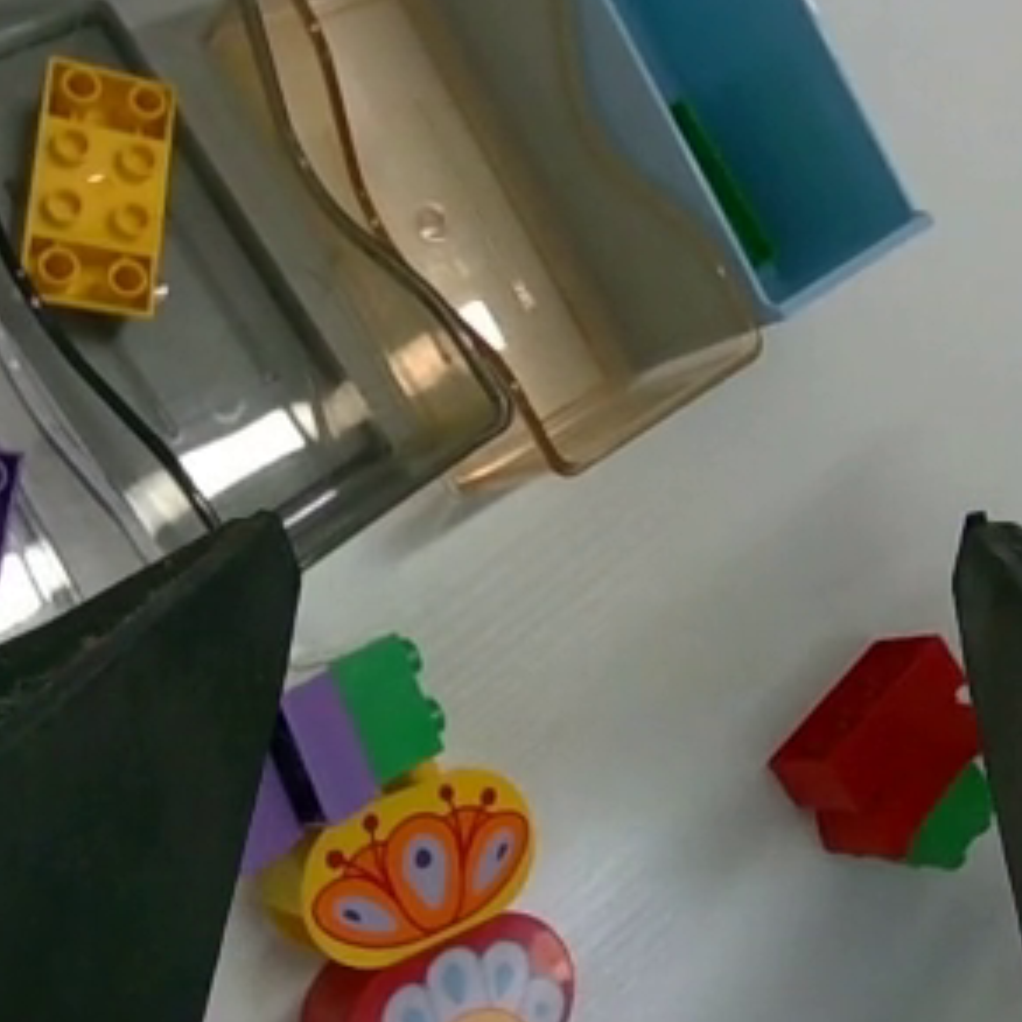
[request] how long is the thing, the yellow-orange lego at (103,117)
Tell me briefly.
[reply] Roughly 63 millimetres at its longest.
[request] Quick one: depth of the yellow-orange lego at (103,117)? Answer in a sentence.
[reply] Its depth is about 350 millimetres.
